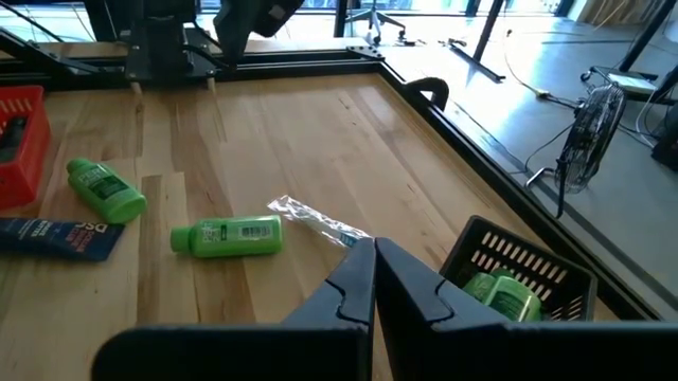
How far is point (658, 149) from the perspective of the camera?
2.24 meters

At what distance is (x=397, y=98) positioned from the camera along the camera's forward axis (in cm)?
59.6

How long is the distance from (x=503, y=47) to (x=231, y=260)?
3940 mm

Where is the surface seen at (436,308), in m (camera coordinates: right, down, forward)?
(0.017, 0.022, 0.062)

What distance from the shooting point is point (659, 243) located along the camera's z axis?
1.65 m

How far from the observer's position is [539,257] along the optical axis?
0.30 m

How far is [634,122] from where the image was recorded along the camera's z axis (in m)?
2.60

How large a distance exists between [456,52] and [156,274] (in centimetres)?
354.3

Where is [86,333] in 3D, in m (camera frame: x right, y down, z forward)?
(-0.194, 0.108, 0.253)

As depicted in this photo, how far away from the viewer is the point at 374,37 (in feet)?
10.68

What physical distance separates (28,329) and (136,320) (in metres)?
0.07

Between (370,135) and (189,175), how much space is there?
0.817 ft

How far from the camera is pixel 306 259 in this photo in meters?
0.33

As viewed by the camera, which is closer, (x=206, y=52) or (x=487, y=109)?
(x=206, y=52)

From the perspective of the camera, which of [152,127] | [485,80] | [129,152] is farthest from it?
[485,80]

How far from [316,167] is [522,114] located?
8.187ft

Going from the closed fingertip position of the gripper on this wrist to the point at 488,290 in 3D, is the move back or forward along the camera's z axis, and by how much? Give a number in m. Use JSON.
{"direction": "forward", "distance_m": 0.167}

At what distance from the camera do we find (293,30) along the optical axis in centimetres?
309.7

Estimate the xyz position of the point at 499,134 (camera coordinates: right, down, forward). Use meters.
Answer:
(1.007, -0.361, 2.245)

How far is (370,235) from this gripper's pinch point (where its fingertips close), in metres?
0.25

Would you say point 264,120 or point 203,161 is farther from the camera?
point 264,120

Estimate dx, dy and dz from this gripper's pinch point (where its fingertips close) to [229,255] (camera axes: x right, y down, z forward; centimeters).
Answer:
(-12.0, 4.3, 21.0)

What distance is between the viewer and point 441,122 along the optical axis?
528 mm

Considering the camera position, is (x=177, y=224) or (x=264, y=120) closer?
(x=177, y=224)

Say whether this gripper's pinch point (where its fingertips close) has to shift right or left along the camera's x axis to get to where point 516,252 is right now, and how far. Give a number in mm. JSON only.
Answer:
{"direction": "right", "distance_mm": 146}

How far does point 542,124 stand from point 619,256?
46.15 inches

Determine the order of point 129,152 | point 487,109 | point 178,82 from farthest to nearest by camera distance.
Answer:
point 487,109, point 178,82, point 129,152
